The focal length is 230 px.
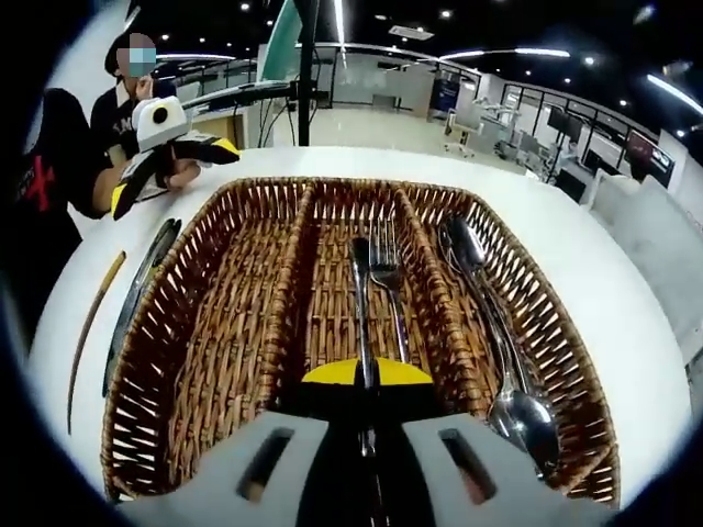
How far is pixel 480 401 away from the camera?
0.235 ft

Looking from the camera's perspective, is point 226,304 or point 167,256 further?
point 226,304

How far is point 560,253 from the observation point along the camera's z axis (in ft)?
0.82

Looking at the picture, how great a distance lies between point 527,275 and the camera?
139 mm

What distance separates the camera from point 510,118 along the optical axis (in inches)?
135.89

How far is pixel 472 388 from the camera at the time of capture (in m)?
0.08

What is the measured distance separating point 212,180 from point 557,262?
21.35 inches

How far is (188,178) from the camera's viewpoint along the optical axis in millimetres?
257

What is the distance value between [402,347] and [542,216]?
1.266 ft

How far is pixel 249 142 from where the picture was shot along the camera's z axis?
1571 mm

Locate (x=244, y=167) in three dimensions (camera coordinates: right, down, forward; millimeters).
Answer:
(-215, -160, 355)

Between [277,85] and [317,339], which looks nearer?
[317,339]

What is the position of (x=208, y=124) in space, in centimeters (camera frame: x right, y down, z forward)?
(-129.6, -109.5, 136.6)

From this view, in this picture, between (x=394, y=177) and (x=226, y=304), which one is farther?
(x=394, y=177)

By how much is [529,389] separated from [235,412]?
0.18m

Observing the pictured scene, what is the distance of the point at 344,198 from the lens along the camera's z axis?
0.697 ft

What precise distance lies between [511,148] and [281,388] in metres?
4.99
